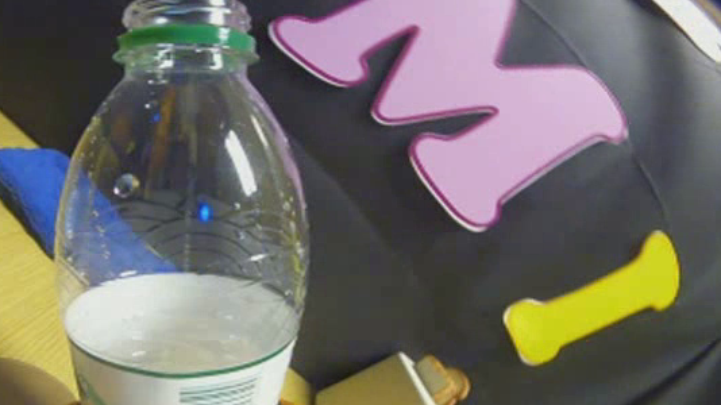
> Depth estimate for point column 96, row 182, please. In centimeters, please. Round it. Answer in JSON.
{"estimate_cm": 8}
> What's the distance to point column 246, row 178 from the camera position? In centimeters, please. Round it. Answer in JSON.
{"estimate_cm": 9}
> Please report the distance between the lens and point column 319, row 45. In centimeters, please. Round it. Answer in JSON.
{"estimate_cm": 46}
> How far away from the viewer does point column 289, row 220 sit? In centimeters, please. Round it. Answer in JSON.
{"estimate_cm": 10}
